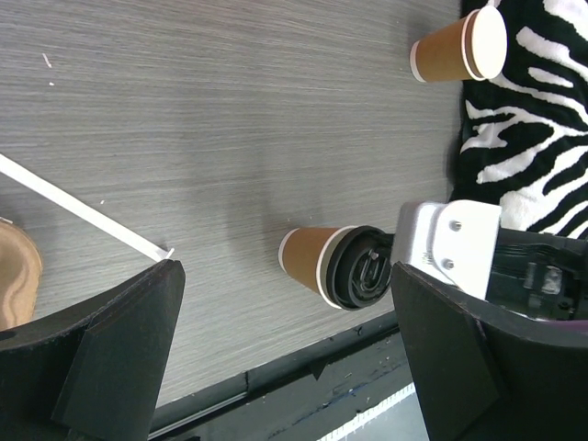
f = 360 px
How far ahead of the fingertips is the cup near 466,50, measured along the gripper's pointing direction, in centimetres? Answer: 37.9 centimetres from the fingertips.
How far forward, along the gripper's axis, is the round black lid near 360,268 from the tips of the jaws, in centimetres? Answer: 10.2 centimetres or so.
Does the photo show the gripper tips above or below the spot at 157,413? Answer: In the photo, the gripper tips are above the spot at 157,413.
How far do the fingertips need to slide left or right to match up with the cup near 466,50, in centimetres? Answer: That's 22.6 centimetres right.
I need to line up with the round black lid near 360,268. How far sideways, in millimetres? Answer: Best guess: 66 millimetres right.
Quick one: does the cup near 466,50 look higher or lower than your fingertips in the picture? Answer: The cup near 466,50 is higher in the picture.
